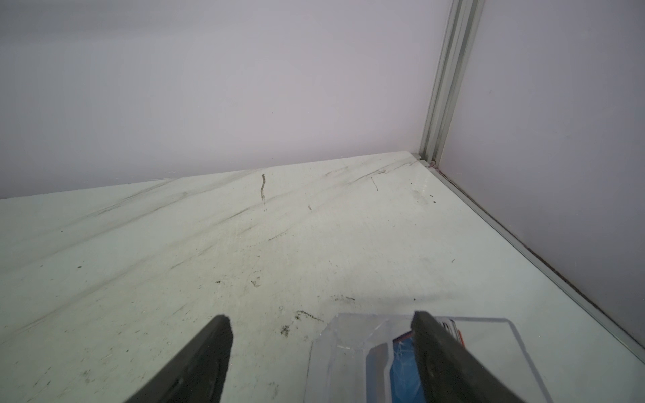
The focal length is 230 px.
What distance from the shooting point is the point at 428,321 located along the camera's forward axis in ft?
0.277

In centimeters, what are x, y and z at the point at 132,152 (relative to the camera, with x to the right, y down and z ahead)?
(-31.0, -6.8, 37.8)

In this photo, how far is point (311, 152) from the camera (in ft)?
1.439

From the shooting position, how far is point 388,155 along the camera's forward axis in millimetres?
424

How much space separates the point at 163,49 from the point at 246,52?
0.114 m

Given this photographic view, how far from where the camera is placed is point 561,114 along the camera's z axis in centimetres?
25.4

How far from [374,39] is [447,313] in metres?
0.371

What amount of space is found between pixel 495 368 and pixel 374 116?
0.369 metres

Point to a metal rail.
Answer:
(523, 251)

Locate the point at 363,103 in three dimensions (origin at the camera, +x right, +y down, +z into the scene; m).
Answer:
(0.083, -0.158, 0.412)

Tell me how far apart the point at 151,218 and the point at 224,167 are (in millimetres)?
150

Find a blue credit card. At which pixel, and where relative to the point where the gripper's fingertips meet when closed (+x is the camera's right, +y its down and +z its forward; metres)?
[402,363], offset (0.046, 0.036, 0.031)

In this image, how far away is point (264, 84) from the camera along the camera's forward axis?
1.199 feet

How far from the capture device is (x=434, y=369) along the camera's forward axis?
8.0 cm

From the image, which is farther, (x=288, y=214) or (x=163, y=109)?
(x=163, y=109)

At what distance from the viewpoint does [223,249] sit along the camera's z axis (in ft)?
0.842

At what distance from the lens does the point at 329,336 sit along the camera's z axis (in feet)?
0.600

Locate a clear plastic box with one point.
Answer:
(348,334)

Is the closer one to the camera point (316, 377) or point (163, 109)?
point (316, 377)

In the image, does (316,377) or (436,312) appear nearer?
(316,377)
